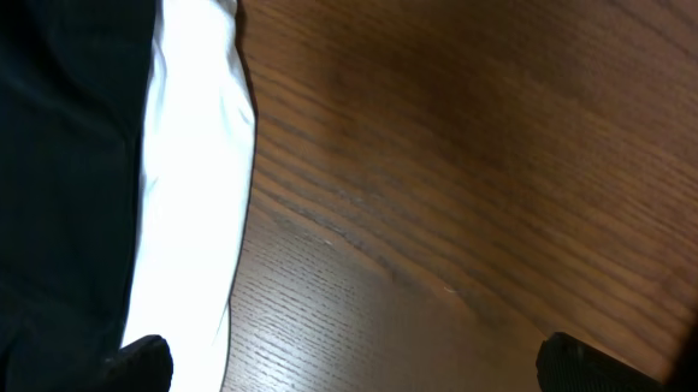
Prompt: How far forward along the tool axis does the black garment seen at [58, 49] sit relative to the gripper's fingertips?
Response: 15.0 centimetres

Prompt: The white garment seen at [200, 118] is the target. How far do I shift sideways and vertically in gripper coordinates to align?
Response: 8.7 centimetres to the left, 2.6 centimetres up

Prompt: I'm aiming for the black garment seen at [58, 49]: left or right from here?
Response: left

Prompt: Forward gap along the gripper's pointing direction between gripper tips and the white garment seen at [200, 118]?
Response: 15.0 centimetres

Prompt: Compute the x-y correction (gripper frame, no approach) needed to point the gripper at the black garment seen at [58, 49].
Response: 15.6 centimetres to the left, 6.2 centimetres up

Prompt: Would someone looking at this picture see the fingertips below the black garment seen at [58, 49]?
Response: yes

